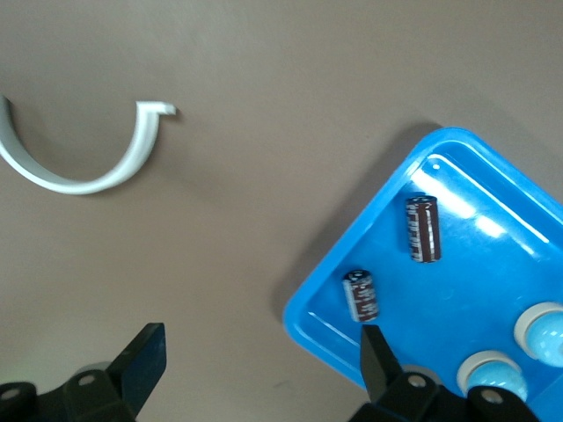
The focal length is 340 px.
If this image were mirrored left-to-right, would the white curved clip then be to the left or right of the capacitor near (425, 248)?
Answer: right
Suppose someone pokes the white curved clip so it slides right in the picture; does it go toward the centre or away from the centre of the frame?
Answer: toward the centre
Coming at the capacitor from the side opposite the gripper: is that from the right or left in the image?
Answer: right
